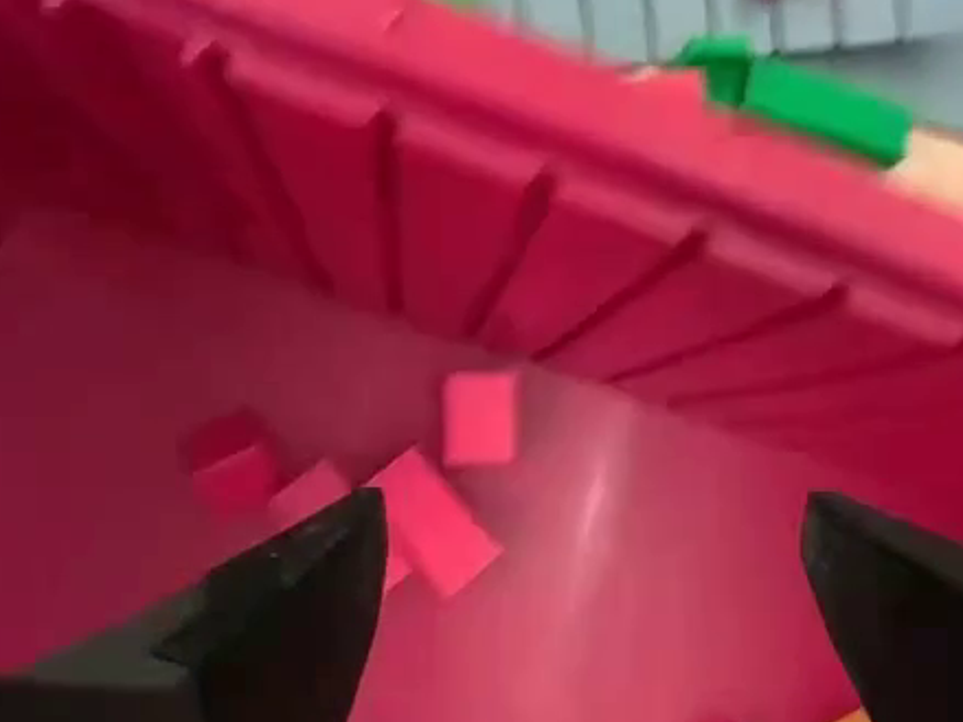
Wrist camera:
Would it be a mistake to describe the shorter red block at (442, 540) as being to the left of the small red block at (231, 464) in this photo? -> yes
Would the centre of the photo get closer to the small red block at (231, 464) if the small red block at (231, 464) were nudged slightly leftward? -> no
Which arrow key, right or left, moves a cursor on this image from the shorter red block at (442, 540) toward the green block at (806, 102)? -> right
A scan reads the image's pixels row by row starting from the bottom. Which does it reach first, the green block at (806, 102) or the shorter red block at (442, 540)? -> the shorter red block
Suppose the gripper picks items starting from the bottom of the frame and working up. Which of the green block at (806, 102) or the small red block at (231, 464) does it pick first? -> the small red block
